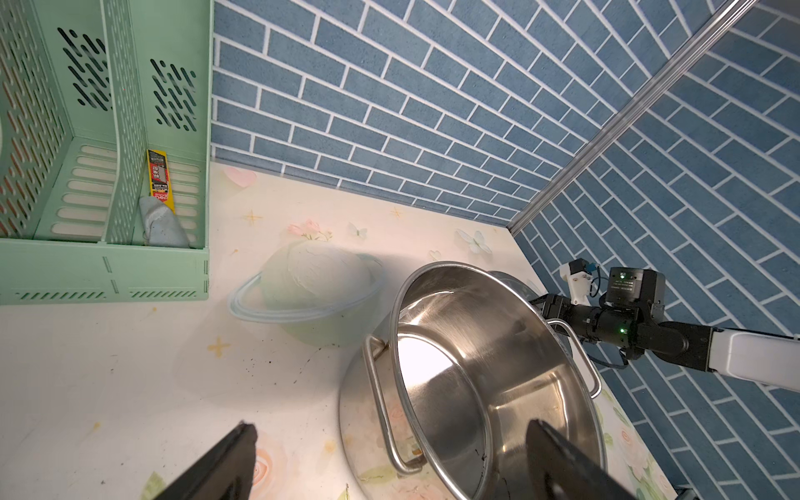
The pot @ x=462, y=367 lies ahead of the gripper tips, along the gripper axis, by 0.274 metres.
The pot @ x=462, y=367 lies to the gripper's right.
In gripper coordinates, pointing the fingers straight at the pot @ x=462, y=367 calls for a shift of 0.116 metres to the right and 0.251 metres down.
